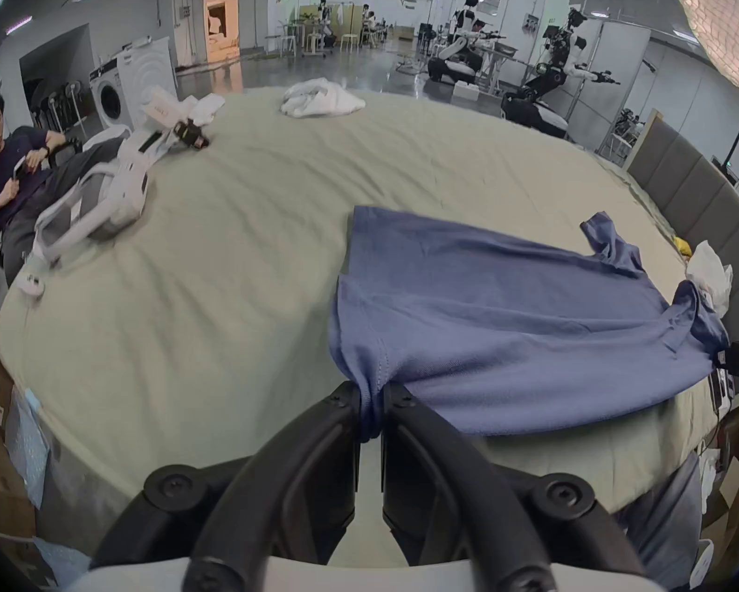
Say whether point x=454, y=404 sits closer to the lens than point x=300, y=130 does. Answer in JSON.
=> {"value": true}
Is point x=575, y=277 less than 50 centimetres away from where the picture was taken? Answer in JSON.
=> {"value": true}
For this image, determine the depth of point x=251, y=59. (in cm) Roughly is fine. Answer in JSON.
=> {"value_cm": 350}
